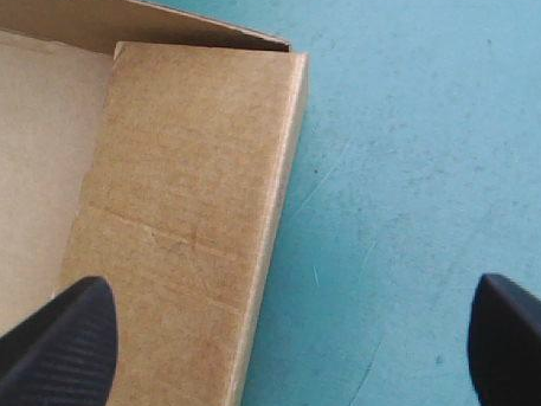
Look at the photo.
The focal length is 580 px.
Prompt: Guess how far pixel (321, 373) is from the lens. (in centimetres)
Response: 31.4 cm

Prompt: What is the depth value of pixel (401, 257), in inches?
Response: 12.4 in

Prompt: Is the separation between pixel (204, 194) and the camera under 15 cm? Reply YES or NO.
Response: NO

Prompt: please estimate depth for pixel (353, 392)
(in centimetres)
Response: 31.3 cm

